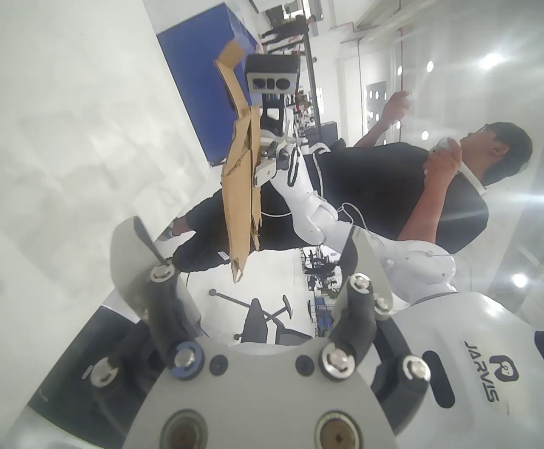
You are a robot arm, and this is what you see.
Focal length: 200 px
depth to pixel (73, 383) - 20.4 inches
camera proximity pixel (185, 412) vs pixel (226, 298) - pixel (185, 412)
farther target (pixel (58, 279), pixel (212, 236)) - pixel (212, 236)
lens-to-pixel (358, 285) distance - 3.2 inches
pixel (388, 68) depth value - 214.4 inches
